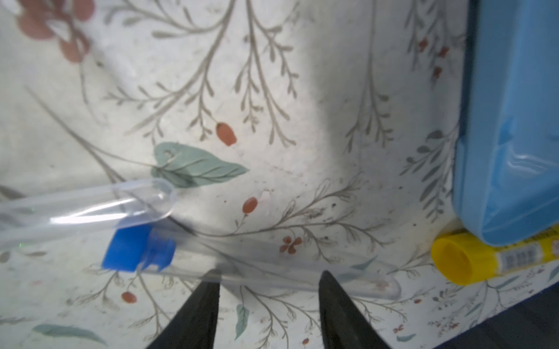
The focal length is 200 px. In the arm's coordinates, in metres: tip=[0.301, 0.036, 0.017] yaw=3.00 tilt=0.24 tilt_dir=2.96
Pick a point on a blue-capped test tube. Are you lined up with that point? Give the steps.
Blue-capped test tube: pixel (363, 279)
Going straight down, the gripper lands at: (263, 265)
Error right in the picture ≈ 0.068 m
Error up in the picture ≈ -0.033 m
Picture right, in the arm's axes = (cos(yaw), sin(yaw)) = (cos(3.00), sin(3.00)) = (-0.990, 0.141)
Picture up, in the arm's axes = (-sin(yaw), cos(yaw)) = (-0.141, -0.990)
Move = error right · picture right + error up · picture up = 0.068 · (-0.990, 0.141) + (-0.033) · (-0.141, -0.990) = (-0.063, 0.042) m
Target = tip + move = (0.301, 0.036) + (-0.063, 0.042) = (0.238, 0.078) m
Distance to move = √((-0.063)² + 0.042²) = 0.076 m
Lined up (within 0.02 m)? 0.076 ≥ 0.02, so no
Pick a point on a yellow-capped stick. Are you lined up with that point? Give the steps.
Yellow-capped stick: pixel (450, 259)
Going straight down, the gripper lands at: (263, 265)
Error right in the picture ≈ 0.114 m
Error up in the picture ≈ -0.012 m, after correcting for the viewing angle (in raw pixels, the point is above the landing spot)
Picture right, in the arm's axes = (cos(yaw), sin(yaw)) = (cos(3.00), sin(3.00)) = (-0.990, 0.141)
Picture up, in the arm's axes = (-sin(yaw), cos(yaw)) = (-0.141, -0.990)
Move = error right · picture right + error up · picture up = 0.114 · (-0.990, 0.141) + (-0.012) · (-0.141, -0.990) = (-0.111, 0.028) m
Target = tip + move = (0.301, 0.036) + (-0.111, 0.028) = (0.190, 0.064) m
Distance to move = √((-0.111)² + 0.028²) = 0.114 m
Lined up (within 0.02 m)? 0.114 ≥ 0.02, so no
